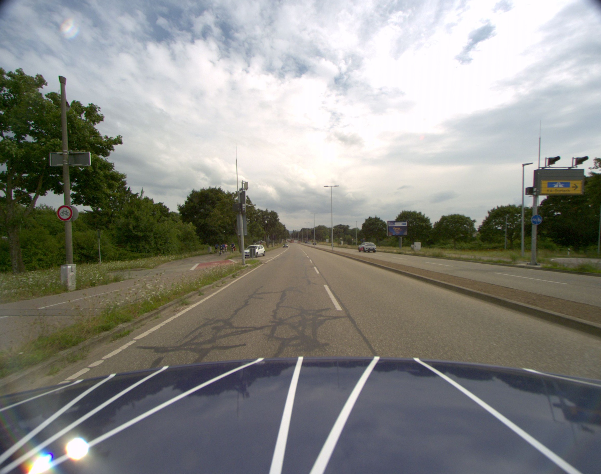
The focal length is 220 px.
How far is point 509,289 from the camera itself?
7744mm

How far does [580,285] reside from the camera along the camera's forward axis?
882 centimetres

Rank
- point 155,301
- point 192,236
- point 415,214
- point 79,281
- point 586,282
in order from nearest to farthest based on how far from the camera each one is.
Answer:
point 155,301 < point 79,281 < point 586,282 < point 192,236 < point 415,214

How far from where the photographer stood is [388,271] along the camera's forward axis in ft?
37.4

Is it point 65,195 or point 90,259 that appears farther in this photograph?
point 90,259

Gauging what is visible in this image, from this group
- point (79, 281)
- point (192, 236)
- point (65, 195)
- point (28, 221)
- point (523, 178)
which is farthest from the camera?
point (192, 236)

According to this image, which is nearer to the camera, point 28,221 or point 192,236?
point 28,221

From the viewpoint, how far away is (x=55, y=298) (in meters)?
6.81

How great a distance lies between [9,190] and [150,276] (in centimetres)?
927

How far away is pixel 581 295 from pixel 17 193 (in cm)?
3013

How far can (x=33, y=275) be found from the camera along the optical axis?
12977 mm

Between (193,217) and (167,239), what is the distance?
16.8 meters

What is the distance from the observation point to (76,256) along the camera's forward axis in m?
17.9

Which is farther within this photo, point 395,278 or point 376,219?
point 376,219

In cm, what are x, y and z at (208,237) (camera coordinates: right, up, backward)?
(-1650, -19, -4032)

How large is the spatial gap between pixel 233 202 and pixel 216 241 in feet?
37.8

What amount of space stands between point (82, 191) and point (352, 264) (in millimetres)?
19659

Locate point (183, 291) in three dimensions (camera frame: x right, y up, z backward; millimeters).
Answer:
(-3499, -1650, -6690)

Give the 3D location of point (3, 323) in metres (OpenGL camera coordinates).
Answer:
(-6.05, -1.78, -4.56)

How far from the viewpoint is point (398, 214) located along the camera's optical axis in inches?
2837

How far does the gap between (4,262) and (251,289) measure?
59.6 ft

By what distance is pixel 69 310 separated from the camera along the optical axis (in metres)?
5.57

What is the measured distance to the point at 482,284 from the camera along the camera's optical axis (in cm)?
876
